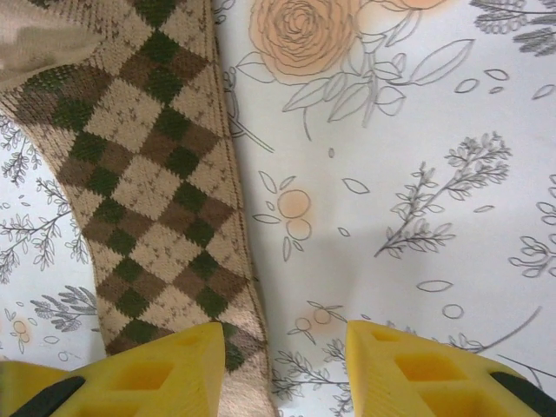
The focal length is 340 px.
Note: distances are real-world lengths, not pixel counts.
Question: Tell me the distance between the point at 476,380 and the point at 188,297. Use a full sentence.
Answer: Taking depth into account, the point at 476,380 and the point at 188,297 are 10.7 centimetres apart.

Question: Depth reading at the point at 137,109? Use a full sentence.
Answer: Measured from the camera, the point at 137,109 is 12.9 centimetres away.

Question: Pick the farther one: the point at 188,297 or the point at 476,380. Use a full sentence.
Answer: Out of the point at 188,297 and the point at 476,380, the one further from the camera is the point at 188,297.

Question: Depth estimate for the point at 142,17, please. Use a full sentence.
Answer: In camera coordinates, the point at 142,17 has a depth of 12.2 centimetres.

